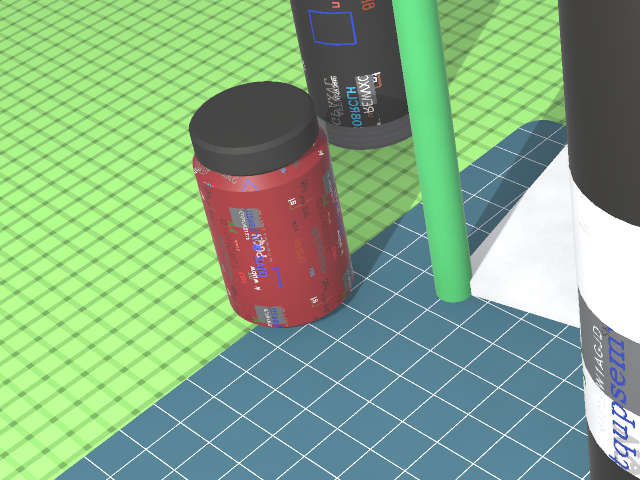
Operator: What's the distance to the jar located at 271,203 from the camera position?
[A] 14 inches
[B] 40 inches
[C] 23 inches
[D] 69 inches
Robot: [C]
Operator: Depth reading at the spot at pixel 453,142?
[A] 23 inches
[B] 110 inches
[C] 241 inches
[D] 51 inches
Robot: [A]
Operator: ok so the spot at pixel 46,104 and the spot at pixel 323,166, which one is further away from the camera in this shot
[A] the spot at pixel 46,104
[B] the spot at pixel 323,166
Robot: [A]
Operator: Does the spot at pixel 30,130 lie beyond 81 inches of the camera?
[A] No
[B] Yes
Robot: [A]
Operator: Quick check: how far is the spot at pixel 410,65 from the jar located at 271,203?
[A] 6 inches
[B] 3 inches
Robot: [B]
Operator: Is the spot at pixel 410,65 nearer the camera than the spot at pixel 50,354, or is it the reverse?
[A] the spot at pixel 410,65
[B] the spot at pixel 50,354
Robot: [A]
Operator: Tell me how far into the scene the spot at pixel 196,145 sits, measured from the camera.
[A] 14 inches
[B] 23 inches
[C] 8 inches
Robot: [B]
